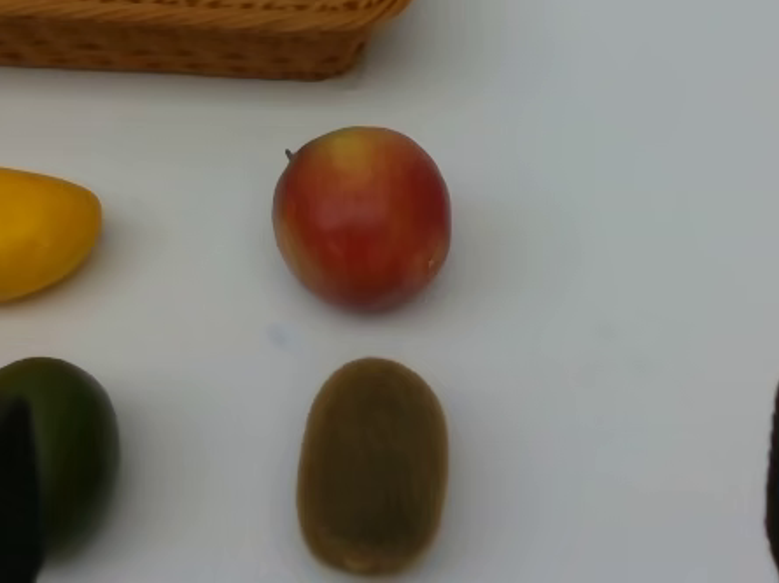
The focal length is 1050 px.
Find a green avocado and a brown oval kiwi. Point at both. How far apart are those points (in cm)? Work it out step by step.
Green avocado: pixel (69, 403), depth ≈ 37.8 cm
Brown oval kiwi: pixel (373, 477), depth ≈ 36.4 cm
Difference across the image ≈ 11.1 cm
Depth difference = 37.8 − 36.4 = 1.4 cm
Straight-line distance = √(difference across the image² + depth difference²) = √(11.1² + 1.4²) = 11.2 cm
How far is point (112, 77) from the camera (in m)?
0.564
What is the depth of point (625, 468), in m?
0.408
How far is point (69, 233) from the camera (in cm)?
44.7
